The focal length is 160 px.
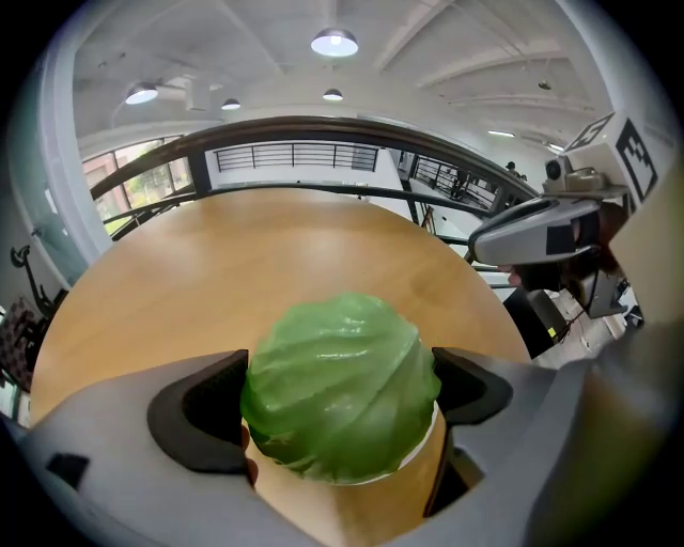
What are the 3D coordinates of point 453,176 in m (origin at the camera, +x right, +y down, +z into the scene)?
(3.093, -2.668, 3.537)

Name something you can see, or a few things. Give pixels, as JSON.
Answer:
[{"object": "cabbage", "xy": [340, 390]}]

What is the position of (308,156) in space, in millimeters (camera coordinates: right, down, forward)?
(-1169, -4091, 4865)

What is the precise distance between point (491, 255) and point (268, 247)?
271mm

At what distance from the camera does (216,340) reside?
0.127 meters

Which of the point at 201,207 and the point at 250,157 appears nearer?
the point at 201,207

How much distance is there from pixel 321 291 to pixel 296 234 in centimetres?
13.7

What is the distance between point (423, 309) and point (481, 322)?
8.6 cm

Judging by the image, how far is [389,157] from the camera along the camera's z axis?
168.46 inches

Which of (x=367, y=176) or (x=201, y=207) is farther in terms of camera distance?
(x=367, y=176)

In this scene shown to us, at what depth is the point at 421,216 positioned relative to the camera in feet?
16.121

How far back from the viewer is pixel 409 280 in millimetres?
212

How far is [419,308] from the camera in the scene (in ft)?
0.584

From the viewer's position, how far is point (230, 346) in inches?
4.96

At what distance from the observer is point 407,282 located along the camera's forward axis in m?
0.209

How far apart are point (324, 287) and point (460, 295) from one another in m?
0.189

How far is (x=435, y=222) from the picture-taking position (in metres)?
4.328
